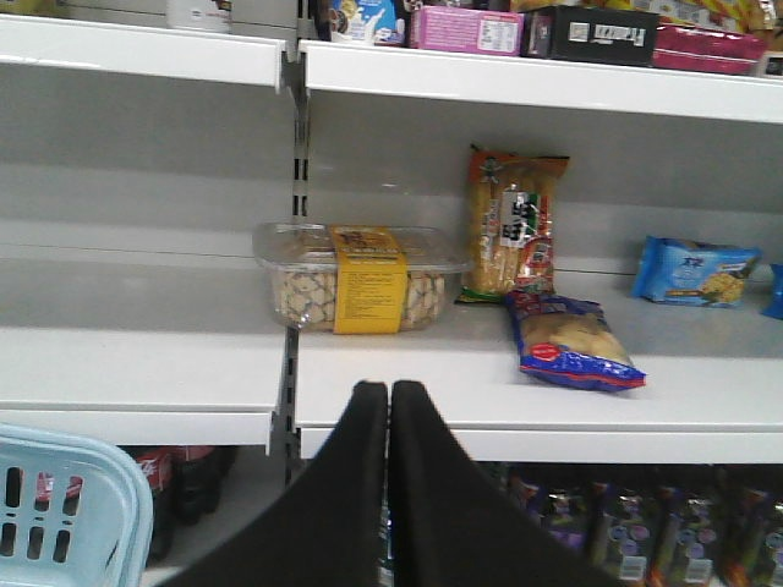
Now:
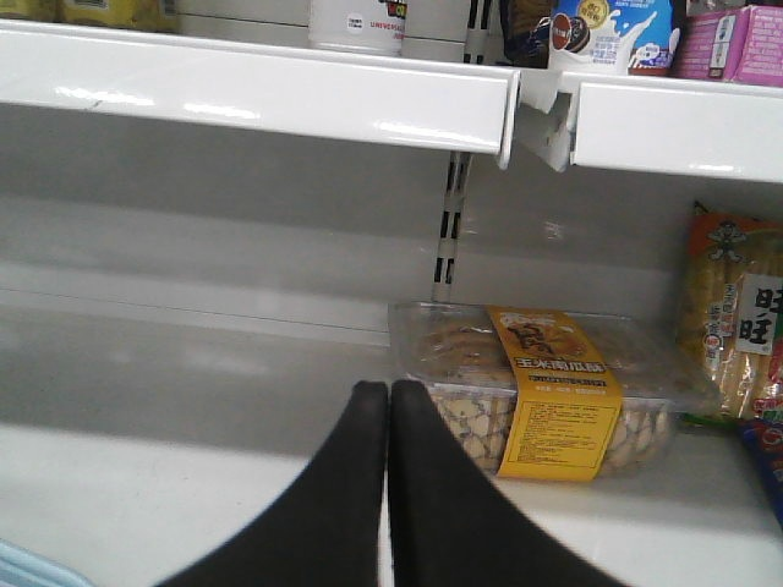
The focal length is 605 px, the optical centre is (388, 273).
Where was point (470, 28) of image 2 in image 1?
[299, 18]
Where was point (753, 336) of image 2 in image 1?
[511, 235]
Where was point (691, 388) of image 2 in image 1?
[457, 261]
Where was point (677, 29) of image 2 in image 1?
[401, 19]
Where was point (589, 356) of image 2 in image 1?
[390, 245]
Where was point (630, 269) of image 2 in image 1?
[436, 197]
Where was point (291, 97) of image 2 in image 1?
[154, 56]
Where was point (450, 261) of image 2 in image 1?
[304, 197]
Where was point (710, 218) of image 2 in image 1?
[479, 155]
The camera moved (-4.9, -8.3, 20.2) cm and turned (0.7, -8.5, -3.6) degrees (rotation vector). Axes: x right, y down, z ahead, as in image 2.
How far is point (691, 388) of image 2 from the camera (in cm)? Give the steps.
Same point in image 1: (457, 261)
Lens distortion: small
With the camera's turn undone = (457, 261) rotated by (-0.7, 8.5, 3.6) degrees = (551, 276)
Shift in x = 551 - 691 = -140 px
Pixels from centre = 551 - 388 = 163 px
Depth = (focal length * move right - pixels from centre * move ahead) / shift = (605 * (-4.9) - 163 * 20.2) / (-140) = (-2964.5 - 3292.6) / (-140) = -6257.1 / (-140) = 44.7 cm
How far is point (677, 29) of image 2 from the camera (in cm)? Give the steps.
Same point in image 1: (401, 19)
Lens distortion: small
With the camera's turn undone = (401, 19) rotated by (-0.7, 8.5, 3.6) degrees = (507, 28)
Shift in x = 507 - 677 = -170 px
Pixels from centre = 507 - 388 = 119 px
Depth = (focal length * move right - pixels from centre * move ahead) / shift = (605 * (-4.9) - 119 * 20.2) / (-170) = (-2964.5 - 2403.8) / (-170) = -5368.3 / (-170) = 31.6 cm
